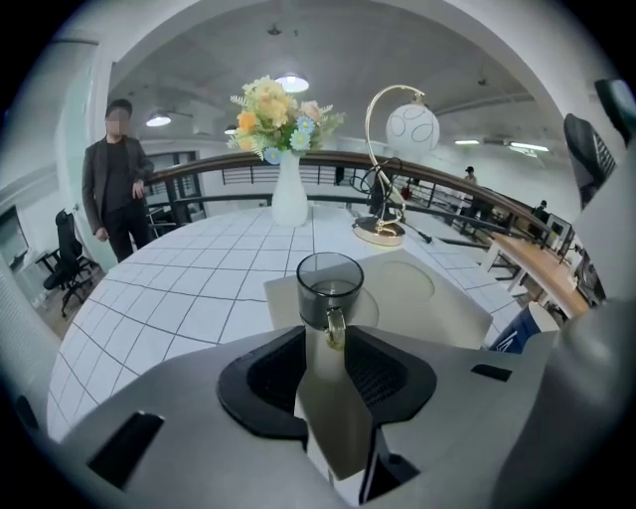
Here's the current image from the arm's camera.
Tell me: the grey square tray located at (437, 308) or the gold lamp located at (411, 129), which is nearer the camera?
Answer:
The grey square tray is the nearer one.
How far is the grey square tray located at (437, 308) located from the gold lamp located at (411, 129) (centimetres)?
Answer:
approx 34.5 centimetres
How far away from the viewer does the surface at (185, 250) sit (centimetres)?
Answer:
It's 27.7 centimetres away.
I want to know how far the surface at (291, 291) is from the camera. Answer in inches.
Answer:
Roughly 6.1 inches from the viewpoint.
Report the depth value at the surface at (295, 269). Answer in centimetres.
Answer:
I'd estimate 25.8 centimetres.
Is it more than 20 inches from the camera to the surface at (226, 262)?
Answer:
No.
